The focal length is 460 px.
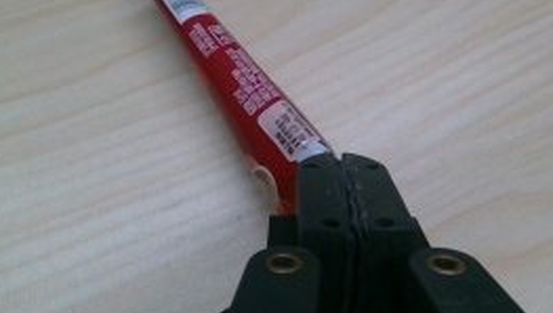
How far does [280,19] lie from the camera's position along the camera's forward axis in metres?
0.175

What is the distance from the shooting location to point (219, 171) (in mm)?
142

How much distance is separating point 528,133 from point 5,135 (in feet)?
0.560

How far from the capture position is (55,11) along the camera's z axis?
0.592 feet

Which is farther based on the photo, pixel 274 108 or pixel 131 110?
pixel 131 110

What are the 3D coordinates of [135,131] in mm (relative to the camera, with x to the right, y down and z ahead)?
(-45, -8, 151)

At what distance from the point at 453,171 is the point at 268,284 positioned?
0.093 metres

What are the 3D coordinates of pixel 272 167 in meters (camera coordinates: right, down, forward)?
(-0.001, 0.003, 0.113)

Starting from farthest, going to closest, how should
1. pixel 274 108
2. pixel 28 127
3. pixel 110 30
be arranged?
1. pixel 110 30
2. pixel 28 127
3. pixel 274 108

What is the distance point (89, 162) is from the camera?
145 millimetres

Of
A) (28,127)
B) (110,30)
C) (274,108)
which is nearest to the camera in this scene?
(274,108)

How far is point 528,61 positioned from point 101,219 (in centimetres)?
15.4

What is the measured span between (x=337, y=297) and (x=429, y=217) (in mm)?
61

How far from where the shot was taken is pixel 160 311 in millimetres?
121

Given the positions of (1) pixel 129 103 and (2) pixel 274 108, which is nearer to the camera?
(2) pixel 274 108

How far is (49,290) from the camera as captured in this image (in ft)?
0.410

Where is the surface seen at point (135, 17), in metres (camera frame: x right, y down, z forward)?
(-0.053, -0.053, 0.177)

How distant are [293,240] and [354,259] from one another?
12 mm

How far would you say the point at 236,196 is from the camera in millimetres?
137

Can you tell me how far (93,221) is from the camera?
0.135 metres

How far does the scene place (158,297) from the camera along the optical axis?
123 mm

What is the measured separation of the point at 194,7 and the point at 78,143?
0.059m
